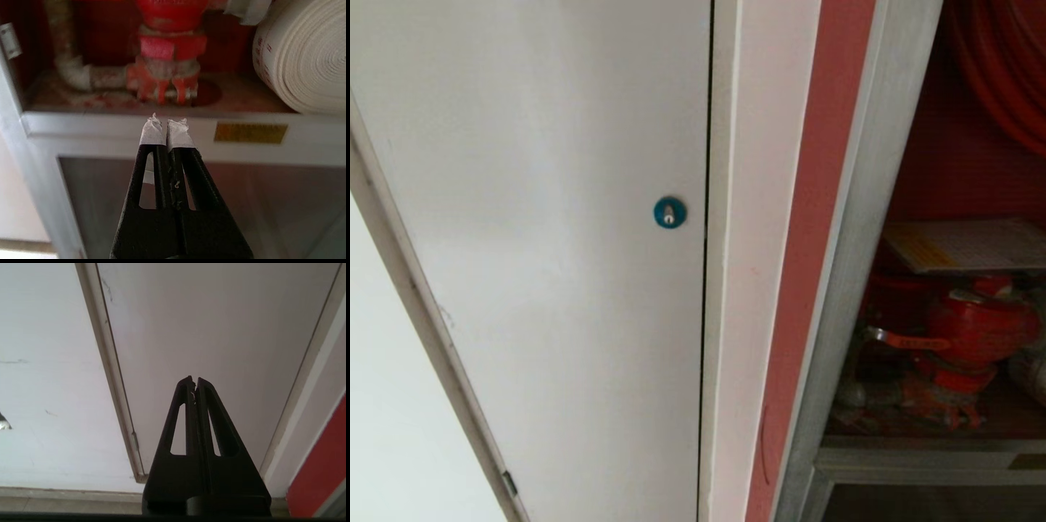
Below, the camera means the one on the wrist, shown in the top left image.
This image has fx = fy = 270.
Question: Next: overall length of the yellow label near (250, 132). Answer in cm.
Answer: 9.3 centimeters

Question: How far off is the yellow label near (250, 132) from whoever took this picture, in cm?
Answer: 36.1 centimeters

